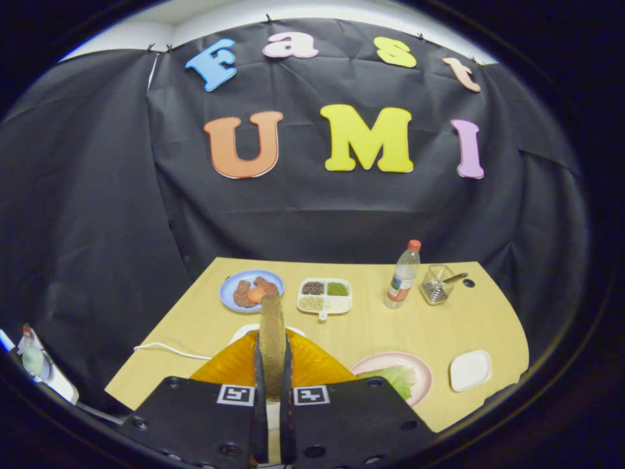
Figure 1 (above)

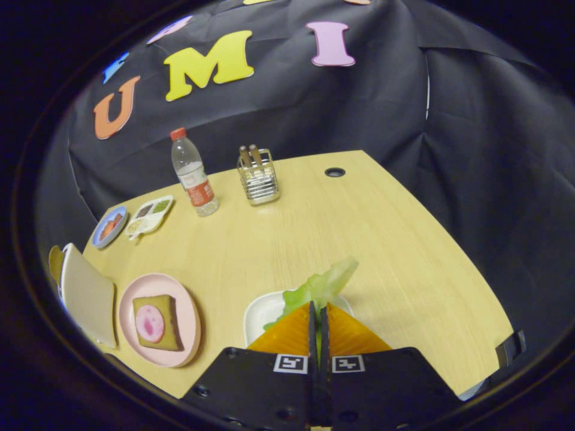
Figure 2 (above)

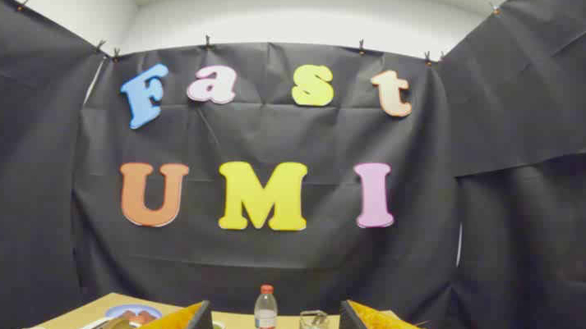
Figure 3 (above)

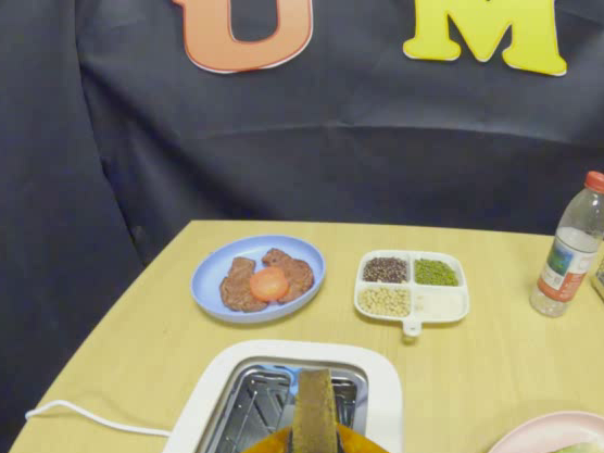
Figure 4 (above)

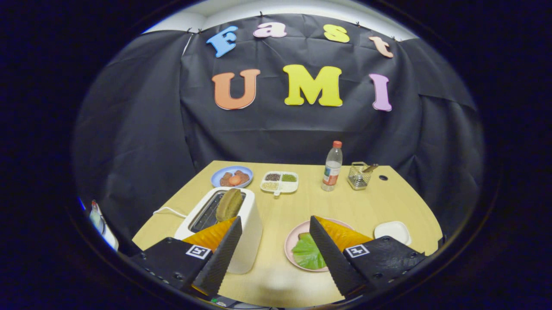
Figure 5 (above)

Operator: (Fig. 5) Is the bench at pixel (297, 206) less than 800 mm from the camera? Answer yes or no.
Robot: yes
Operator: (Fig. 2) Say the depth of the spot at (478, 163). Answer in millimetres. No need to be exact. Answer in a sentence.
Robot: Along the camera's viewing axis, the spot at (478, 163) is 375 mm out.
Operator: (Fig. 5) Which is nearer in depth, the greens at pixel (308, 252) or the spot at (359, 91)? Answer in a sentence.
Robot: Comparing how far the greens at pixel (308, 252) and the spot at (359, 91) are from the camera, the nearer is the greens at pixel (308, 252).
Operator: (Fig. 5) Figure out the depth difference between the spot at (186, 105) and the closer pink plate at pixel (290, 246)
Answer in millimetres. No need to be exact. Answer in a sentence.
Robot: Relative to the camera, the spot at (186, 105) is deeper than the pink plate at pixel (290, 246) by 408 mm.
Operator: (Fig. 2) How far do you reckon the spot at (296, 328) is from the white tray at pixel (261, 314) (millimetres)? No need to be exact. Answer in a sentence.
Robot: The distance from the spot at (296, 328) to the white tray at pixel (261, 314) is 169 mm.
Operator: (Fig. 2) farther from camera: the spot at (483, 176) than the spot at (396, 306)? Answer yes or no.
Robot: yes
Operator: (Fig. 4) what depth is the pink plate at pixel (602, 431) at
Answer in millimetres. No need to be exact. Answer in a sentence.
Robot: The pink plate at pixel (602, 431) has a depth from the camera of 187 mm.
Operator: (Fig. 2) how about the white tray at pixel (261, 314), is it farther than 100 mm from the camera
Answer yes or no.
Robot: yes
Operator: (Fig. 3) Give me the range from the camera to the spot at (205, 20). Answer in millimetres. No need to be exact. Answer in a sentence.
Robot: From the lens, the spot at (205, 20) is about 1310 mm away.
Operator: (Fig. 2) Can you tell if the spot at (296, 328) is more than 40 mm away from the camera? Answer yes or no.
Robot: yes
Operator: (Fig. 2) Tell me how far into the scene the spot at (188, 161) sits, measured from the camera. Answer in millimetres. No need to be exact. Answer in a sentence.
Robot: The camera is separated from the spot at (188, 161) by 359 mm.
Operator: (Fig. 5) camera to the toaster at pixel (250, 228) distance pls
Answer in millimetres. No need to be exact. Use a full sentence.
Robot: The camera's distance to the toaster at pixel (250, 228) comes out to 237 mm.
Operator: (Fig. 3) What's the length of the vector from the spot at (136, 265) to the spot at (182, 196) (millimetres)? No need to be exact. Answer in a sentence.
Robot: The distance of the spot at (136, 265) from the spot at (182, 196) is about 417 mm.
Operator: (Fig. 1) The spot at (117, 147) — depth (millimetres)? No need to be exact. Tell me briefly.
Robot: The camera depth at the spot at (117, 147) is 442 mm.
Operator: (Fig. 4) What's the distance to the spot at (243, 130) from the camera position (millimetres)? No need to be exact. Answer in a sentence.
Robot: As far as I can tell, the spot at (243, 130) is 715 mm from the camera.
